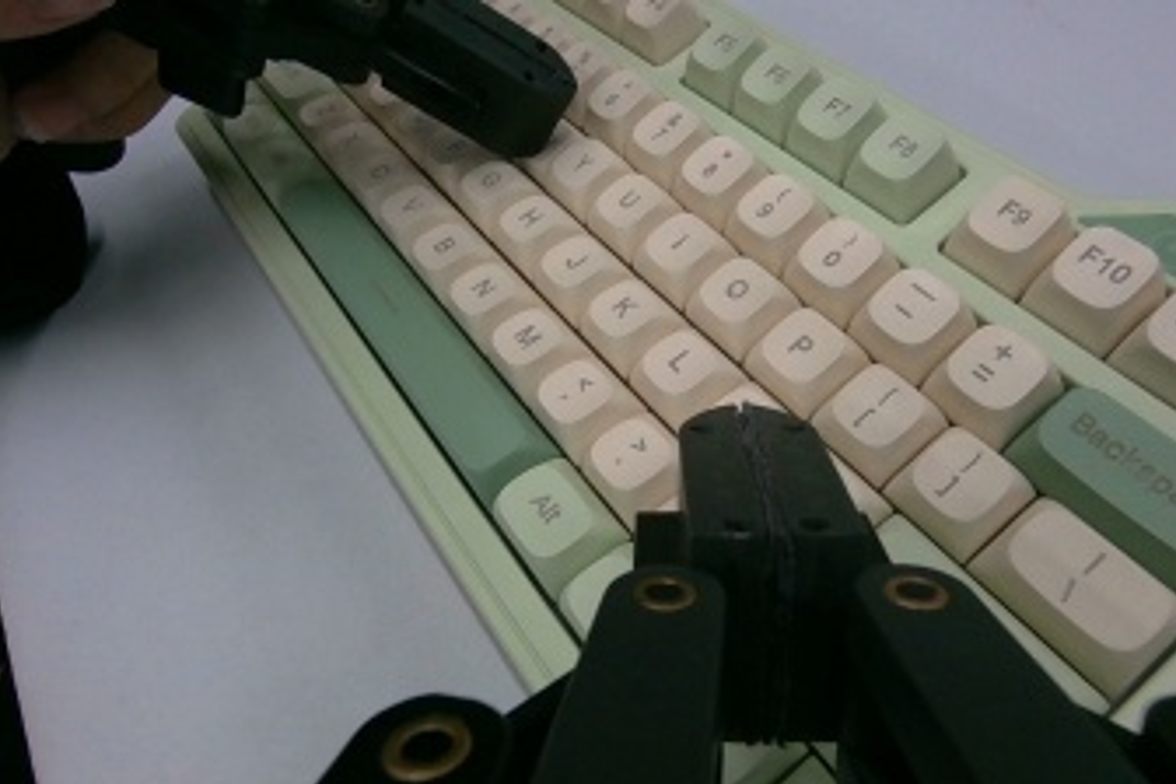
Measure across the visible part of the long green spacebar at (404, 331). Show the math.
Real size ≈ 1.7 cm
Edge pixels: (377, 353), (438, 306)
Size in pixels = √((438 − 377)² + (353 − 306)²) = 77 px
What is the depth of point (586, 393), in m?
0.149
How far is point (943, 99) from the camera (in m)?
0.216
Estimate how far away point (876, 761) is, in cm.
6.4
